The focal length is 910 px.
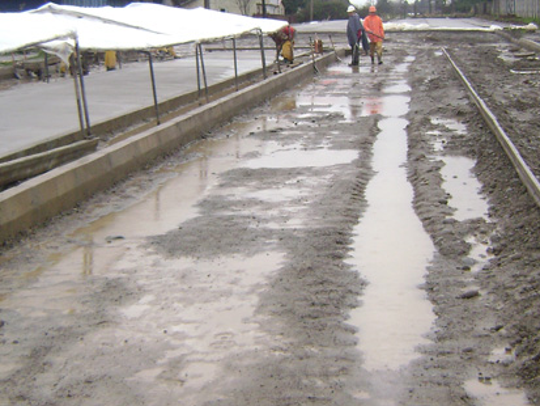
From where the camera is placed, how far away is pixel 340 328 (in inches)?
228

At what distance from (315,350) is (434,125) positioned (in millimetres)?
10251

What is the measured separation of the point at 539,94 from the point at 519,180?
955 centimetres

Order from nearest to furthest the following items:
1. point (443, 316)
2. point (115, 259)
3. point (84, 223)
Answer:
point (443, 316) < point (115, 259) < point (84, 223)

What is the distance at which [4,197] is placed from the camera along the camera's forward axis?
8.69 m

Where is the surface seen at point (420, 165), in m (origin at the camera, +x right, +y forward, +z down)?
(1.90, 11.43, -0.47)

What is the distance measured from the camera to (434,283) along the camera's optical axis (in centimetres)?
668

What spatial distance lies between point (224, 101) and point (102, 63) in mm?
17332

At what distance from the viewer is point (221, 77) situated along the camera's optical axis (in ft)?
85.1

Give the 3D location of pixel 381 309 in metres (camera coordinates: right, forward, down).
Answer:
(0.75, 6.15, 0.72)

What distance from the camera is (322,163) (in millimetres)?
11931

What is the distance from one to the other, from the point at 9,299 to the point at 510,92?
47.5ft

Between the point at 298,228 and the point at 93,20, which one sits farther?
the point at 93,20

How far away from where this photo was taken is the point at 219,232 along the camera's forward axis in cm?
845

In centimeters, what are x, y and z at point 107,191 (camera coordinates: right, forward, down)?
(-188, 1095, -13)

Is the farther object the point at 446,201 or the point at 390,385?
the point at 446,201

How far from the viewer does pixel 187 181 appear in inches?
446

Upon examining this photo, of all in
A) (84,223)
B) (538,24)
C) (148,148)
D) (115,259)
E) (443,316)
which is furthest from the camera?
(538,24)

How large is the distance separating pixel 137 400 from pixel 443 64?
81.9 ft

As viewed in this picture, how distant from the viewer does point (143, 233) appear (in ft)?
28.6

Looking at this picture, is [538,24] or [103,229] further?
[538,24]

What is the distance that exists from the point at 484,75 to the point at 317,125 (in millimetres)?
9562

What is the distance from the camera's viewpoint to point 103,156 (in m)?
11.3
